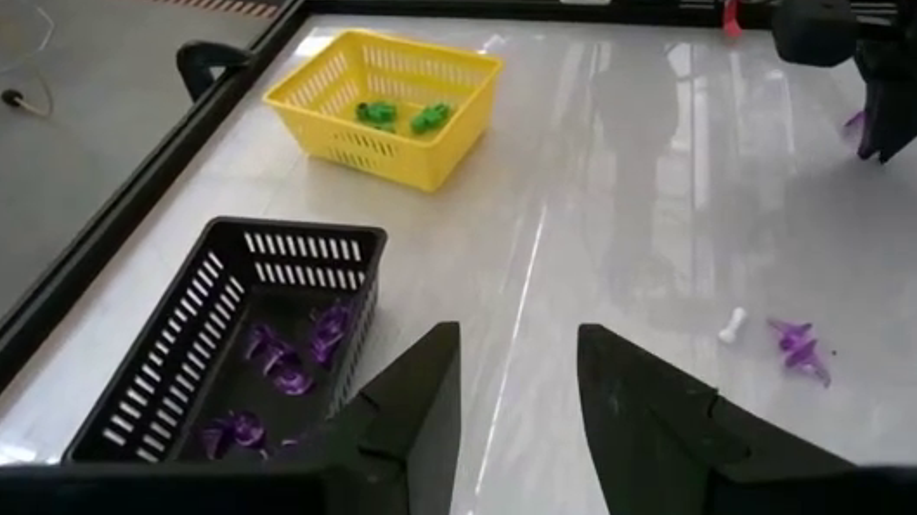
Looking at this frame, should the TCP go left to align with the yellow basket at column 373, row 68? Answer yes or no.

Yes

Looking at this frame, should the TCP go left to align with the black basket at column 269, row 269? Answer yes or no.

Yes

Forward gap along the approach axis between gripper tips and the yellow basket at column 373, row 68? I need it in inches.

~16.2in

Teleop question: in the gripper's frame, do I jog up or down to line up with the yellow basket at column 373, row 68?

Up

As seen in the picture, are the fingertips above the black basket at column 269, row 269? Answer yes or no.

No

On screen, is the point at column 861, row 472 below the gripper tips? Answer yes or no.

Yes

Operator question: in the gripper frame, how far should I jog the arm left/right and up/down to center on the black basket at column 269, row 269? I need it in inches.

Left: 5.4in, down: 3.0in

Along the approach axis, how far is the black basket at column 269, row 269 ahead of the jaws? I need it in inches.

~9.1in

